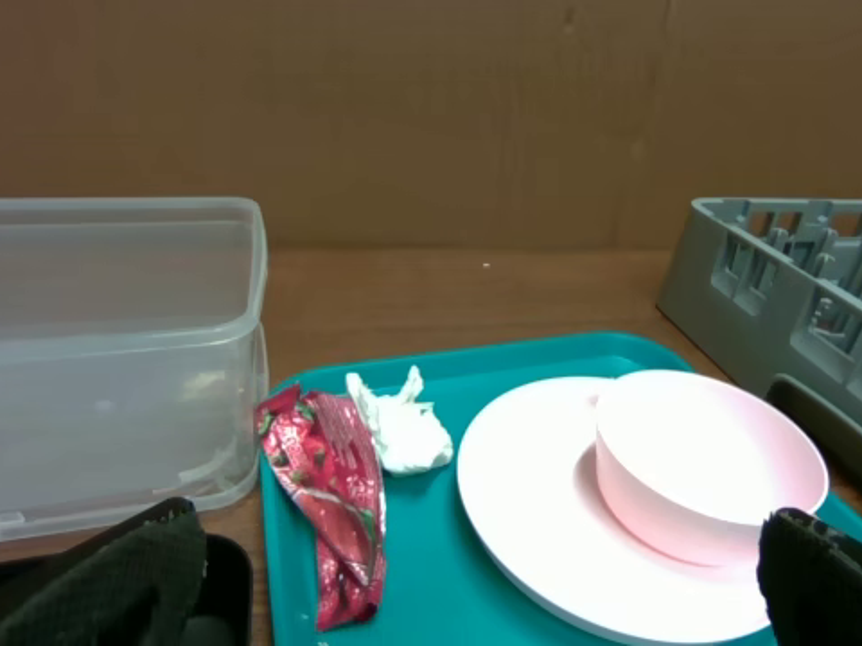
How far forward, along the gripper's axis, is the pink bowl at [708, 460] from the tips of the jaws? Tell me briefly.
211 mm in the pointing direction.
How deep is the white tissue relative to the fingertips, in the gripper's pointing direction? Tell me briefly.
193 mm from the fingertips.
To grab the white tissue, do I steer left or right? Tell me briefly.
The white tissue? left.
How far is the pink bowl displaced sideways from the gripper fingers? Tell me briefly.
Just about 136 mm to the right.
